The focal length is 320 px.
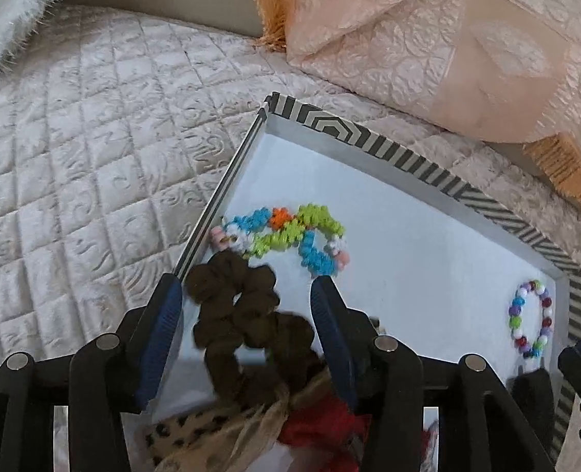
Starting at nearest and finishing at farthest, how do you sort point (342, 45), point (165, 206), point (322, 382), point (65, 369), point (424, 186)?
1. point (65, 369)
2. point (322, 382)
3. point (165, 206)
4. point (424, 186)
5. point (342, 45)

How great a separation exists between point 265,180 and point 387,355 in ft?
0.460

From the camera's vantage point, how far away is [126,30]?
236 mm

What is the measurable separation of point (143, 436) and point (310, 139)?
20.4 centimetres

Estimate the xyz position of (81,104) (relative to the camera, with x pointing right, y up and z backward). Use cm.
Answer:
(-15.7, 9.9, -18.8)

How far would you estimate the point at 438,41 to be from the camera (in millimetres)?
202

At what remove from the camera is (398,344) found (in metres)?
0.081

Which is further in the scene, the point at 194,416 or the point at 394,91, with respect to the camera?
the point at 394,91

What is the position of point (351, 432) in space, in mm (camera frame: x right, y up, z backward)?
(30, -88, -121)

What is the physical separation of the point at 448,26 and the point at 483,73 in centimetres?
4.7

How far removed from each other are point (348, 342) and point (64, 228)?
0.173 metres

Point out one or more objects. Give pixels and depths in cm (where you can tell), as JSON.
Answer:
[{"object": "flower bracelet", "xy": [285, 234]}, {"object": "quilted bed", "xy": [18, 191], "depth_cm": 15.4}, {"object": "leopard bow", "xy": [182, 435], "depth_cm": 12.3}, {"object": "brown scrunchie", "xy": [249, 319], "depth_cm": 14.6}]

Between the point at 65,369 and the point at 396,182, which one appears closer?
the point at 65,369

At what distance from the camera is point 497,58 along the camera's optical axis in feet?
0.613

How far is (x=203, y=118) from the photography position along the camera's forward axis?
0.204 m

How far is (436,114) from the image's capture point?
0.243m

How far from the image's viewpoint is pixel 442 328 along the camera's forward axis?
18.9cm

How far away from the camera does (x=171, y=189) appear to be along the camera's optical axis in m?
0.182
